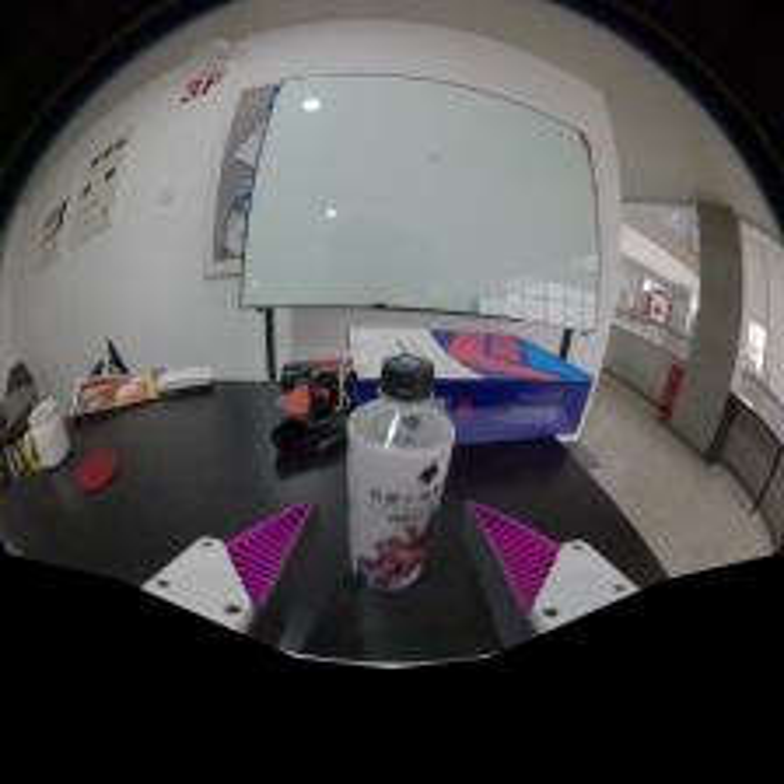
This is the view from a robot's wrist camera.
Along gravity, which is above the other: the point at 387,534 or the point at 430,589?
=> point at 387,534
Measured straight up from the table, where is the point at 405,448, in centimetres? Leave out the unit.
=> 15.1
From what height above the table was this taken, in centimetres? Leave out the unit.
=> 24.5
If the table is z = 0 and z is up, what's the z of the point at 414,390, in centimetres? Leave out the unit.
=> 17.9
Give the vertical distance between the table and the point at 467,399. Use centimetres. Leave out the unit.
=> 7.1
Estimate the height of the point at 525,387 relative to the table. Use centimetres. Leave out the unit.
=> 9.3
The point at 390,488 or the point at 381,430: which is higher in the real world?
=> point at 381,430
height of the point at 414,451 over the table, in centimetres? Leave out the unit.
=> 15.0
